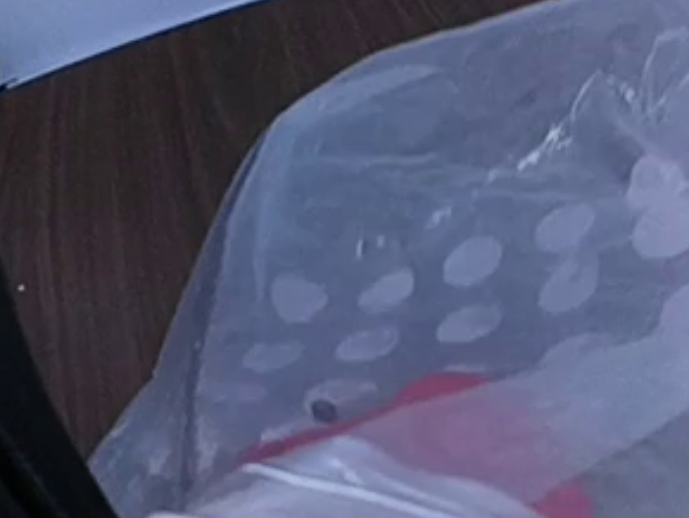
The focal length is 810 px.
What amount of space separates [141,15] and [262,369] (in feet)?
1.21

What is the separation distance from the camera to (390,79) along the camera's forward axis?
529mm

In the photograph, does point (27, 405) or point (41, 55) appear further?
point (41, 55)

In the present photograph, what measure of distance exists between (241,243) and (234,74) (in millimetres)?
161

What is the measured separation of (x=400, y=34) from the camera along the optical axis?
1.862 ft

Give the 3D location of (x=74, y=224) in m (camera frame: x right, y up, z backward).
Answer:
(-0.177, 0.024, -0.511)

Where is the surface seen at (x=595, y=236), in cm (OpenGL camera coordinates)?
(13.9, 1.3, -43.3)

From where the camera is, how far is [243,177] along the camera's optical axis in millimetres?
503

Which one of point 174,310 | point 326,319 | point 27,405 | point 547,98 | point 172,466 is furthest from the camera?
point 547,98

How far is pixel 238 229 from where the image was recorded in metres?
0.47

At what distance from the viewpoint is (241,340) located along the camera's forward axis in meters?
0.43

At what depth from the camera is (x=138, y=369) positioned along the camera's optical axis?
17.46 inches

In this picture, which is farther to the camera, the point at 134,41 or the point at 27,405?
the point at 134,41

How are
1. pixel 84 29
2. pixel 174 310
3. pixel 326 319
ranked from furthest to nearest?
pixel 84 29
pixel 174 310
pixel 326 319

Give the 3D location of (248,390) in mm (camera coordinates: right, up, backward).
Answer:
(-50, -67, -413)

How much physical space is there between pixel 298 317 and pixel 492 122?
0.580ft

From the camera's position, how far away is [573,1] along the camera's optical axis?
22.11 inches

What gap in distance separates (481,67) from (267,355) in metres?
0.25

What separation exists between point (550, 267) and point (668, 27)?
239mm

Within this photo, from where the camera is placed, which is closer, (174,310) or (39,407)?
(39,407)

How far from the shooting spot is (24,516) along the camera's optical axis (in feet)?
0.23

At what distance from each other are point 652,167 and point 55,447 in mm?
446

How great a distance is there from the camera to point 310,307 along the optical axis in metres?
0.44
